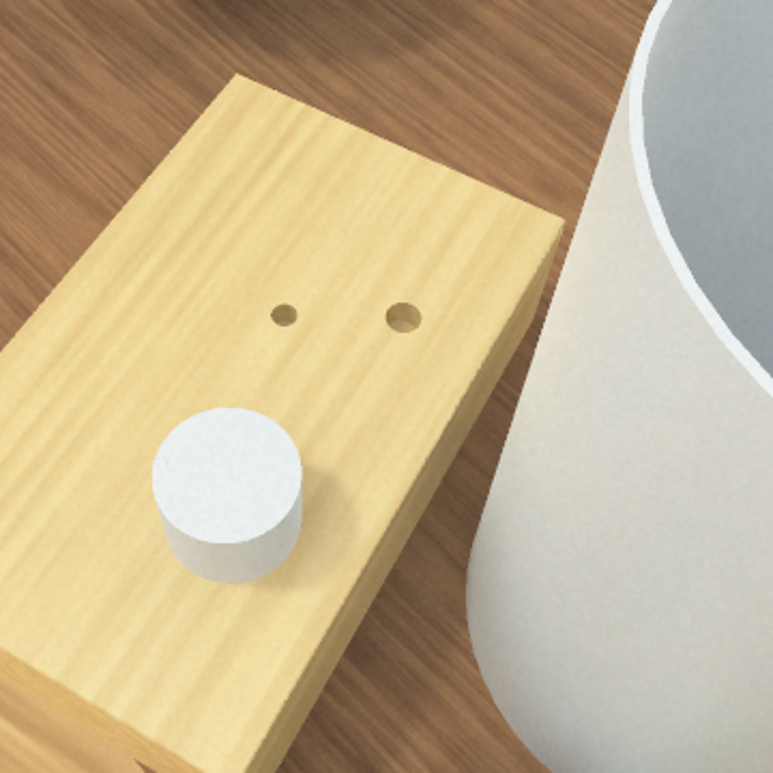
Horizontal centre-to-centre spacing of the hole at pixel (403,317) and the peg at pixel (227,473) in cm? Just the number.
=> 8
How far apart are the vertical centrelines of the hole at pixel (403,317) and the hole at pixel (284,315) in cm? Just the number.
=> 3
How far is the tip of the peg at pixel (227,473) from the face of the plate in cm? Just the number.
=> 3
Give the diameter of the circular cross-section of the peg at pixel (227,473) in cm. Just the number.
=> 3
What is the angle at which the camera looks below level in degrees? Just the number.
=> 60
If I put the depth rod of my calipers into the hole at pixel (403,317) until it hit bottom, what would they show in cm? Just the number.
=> 1
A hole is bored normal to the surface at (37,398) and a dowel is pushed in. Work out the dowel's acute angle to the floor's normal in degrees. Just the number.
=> 0
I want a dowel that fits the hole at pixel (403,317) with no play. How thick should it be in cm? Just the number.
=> 1
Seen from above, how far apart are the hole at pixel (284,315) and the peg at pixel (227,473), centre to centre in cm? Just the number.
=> 6
